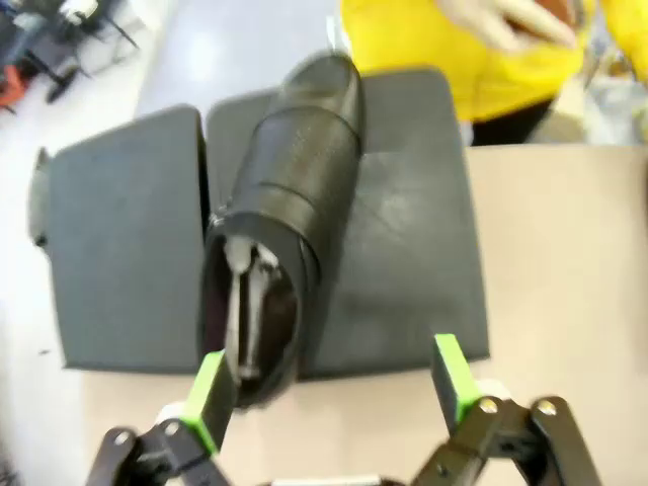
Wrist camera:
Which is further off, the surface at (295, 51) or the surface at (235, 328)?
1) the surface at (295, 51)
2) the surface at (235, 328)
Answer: 1
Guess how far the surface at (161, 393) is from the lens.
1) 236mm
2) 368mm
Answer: 2
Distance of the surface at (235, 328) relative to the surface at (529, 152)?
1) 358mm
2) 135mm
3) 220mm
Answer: 1
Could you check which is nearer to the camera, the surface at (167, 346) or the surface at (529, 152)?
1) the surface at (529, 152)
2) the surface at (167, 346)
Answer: 2
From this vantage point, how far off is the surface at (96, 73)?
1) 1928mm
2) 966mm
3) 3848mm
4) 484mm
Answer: 1
